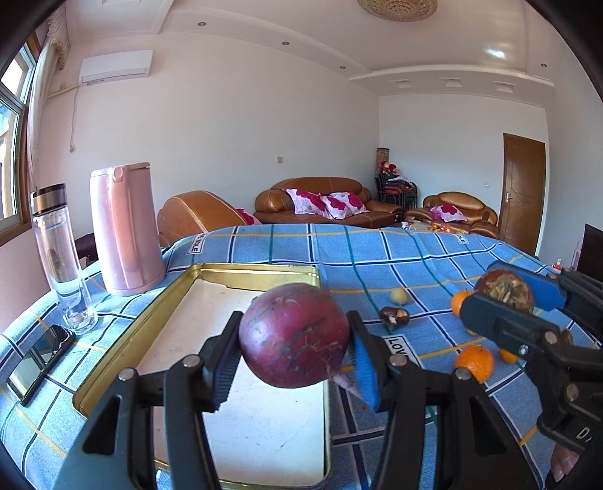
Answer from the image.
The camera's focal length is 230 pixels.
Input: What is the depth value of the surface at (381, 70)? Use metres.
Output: 2.738 m.
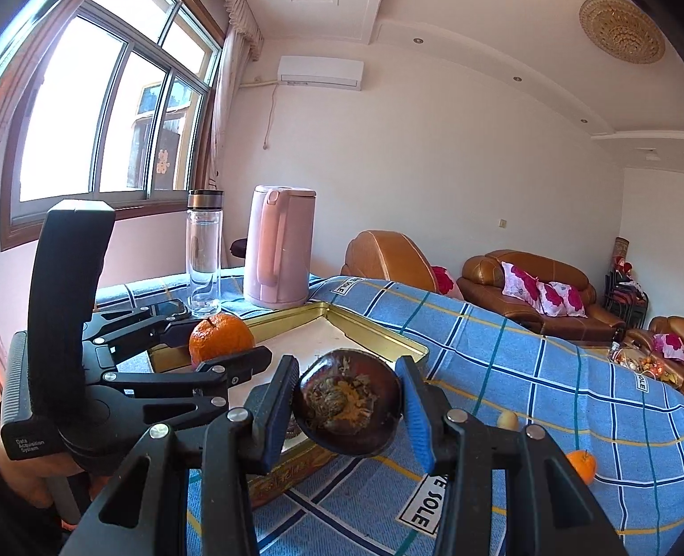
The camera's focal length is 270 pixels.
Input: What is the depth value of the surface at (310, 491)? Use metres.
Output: 0.166 m.
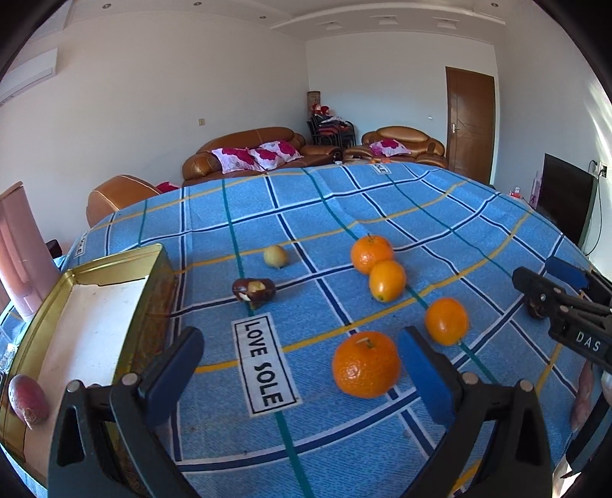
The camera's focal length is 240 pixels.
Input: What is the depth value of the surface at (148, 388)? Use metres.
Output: 0.058 m.
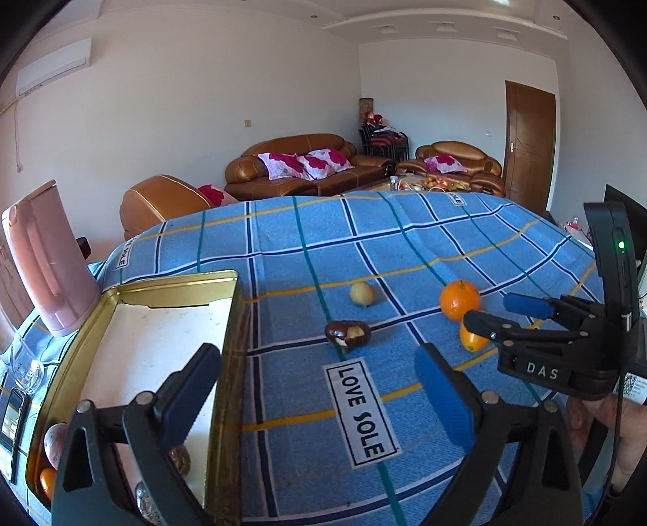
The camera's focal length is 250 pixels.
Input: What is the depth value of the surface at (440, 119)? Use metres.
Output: 3.042 m.
